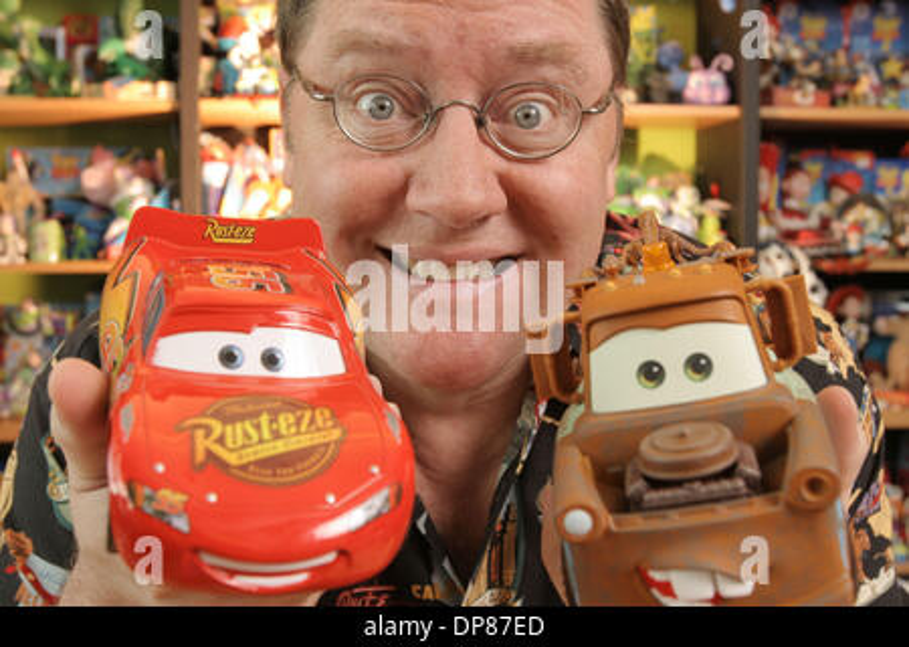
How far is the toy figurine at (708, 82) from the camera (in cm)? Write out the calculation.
Endpoints: (682, 90), (731, 90)
Real span ≈ 14.4 cm
Span in pixels = 731 − 682 = 49 px
Focal length ≈ 860 px
Depth = focal length × real span / span in pixels = 860 × 14.4 / 49 = 252.7 cm
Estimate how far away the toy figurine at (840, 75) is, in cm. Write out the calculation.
Endpoints: (842, 46), (842, 105)
Real span ≈ 17.8 cm
Span in pixels = 105 − 46 = 59 px
Depth = focal length × real span / span in pixels = 860 × 17.8 / 59 = 259.5 cm
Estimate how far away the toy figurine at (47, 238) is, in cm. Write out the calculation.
Endpoints: (48, 218), (48, 263)
Real span ≈ 12.4 cm
Span in pixels = 263 − 218 = 45 px
Depth = focal length × real span / span in pixels = 860 × 12.4 / 45 = 237.0 cm
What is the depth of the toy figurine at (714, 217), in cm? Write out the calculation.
Endpoints: (715, 182), (709, 245)
Real span ≈ 18.4 cm
Span in pixels = √((715 − 709)² + (245 − 182)²) = 63 px
Depth = focal length × real span / span in pixels = 860 × 18.4 / 63 = 251.2 cm
